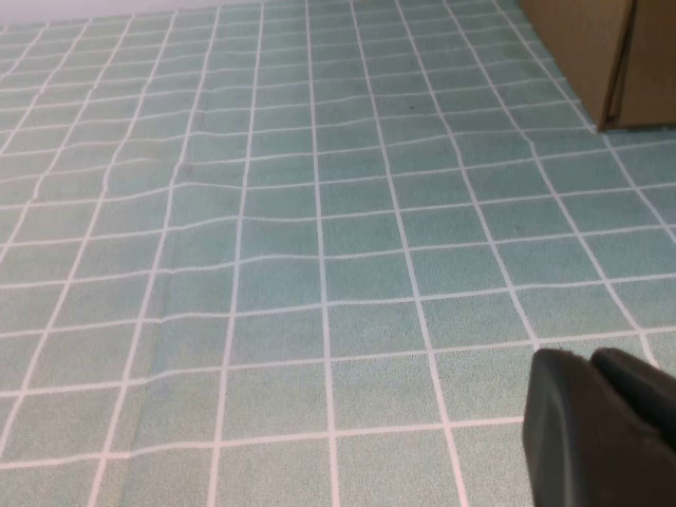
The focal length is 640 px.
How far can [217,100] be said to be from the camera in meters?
0.535

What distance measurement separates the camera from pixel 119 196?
43.1cm

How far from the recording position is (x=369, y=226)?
385 millimetres

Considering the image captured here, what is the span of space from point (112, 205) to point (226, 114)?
135mm

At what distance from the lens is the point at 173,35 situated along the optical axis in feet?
2.176

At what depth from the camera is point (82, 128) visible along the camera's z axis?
515 mm

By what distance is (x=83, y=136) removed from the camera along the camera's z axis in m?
0.503

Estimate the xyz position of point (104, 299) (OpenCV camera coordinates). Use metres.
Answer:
(-0.125, 0.021, 0.353)

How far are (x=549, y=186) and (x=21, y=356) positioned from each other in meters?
0.318

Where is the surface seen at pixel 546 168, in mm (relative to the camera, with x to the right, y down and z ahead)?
(140, -61, 420)

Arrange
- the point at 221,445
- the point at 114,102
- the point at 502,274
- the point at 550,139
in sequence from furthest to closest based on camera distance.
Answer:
1. the point at 114,102
2. the point at 550,139
3. the point at 502,274
4. the point at 221,445

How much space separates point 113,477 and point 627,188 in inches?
12.96

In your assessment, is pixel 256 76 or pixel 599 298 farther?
pixel 256 76

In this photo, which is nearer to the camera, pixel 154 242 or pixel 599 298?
pixel 599 298

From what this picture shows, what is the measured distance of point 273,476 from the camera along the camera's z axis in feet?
0.855

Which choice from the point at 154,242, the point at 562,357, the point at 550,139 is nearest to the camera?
the point at 562,357

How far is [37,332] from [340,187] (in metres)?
0.200

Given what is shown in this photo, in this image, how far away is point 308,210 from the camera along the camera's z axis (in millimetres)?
404

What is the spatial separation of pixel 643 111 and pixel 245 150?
0.898 ft

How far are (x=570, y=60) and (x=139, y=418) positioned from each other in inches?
16.33

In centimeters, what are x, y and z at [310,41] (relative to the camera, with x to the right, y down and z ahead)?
(-2.1, -21.3, 62.3)

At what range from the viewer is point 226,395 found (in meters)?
0.295

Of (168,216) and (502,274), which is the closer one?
(502,274)
